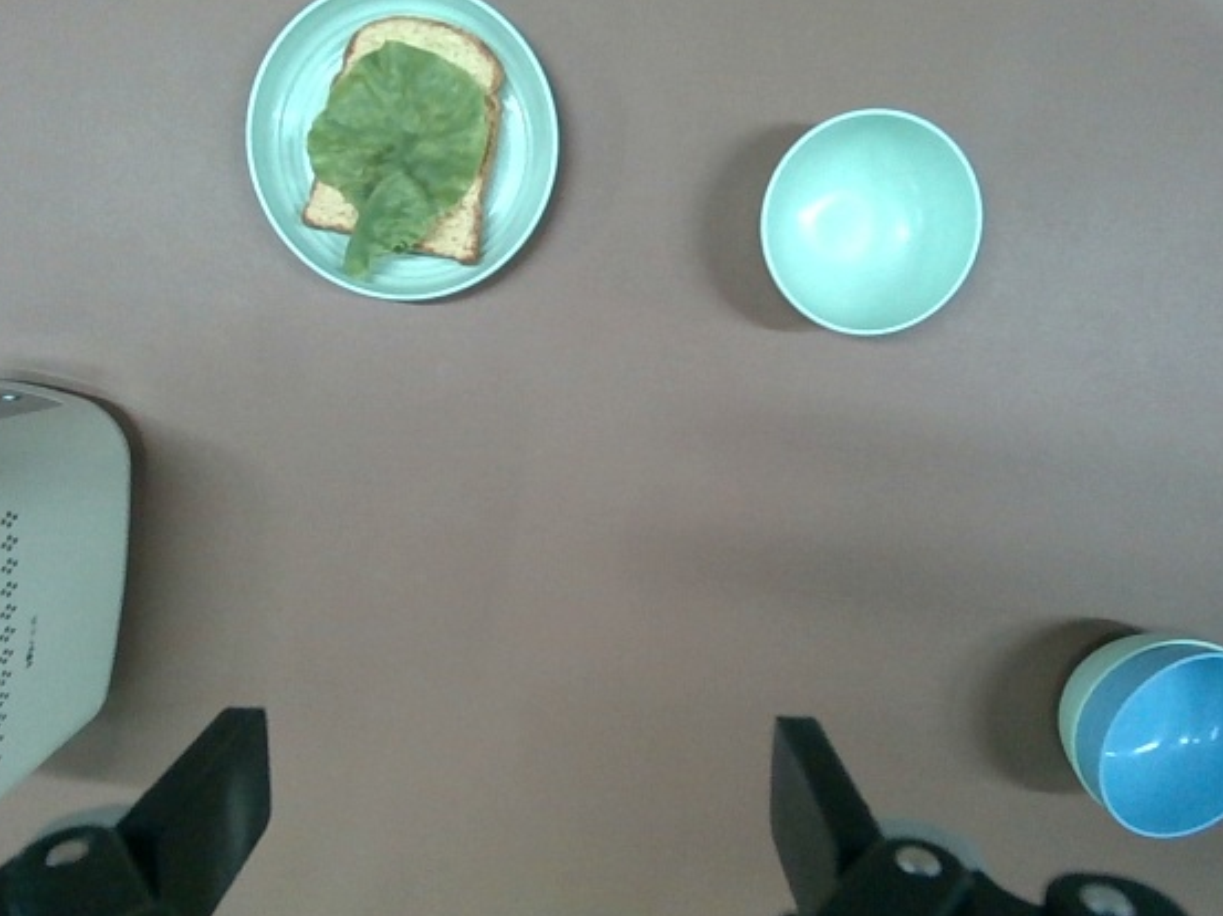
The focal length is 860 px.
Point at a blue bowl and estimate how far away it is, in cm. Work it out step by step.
Location: (1190, 748)
Endpoints: (1166, 638), (1166, 837)
Apparent span = 837 − 638 = 199 px
Actual span ≈ 13.6 cm
Depth = focal length × actual span / apparent span = 860 × 13.6 / 199 = 58.8 cm
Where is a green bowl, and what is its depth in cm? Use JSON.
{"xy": [1084, 695], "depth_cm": 57.3}
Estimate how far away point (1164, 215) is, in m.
0.570
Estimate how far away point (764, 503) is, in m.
0.604
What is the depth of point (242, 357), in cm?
59.2
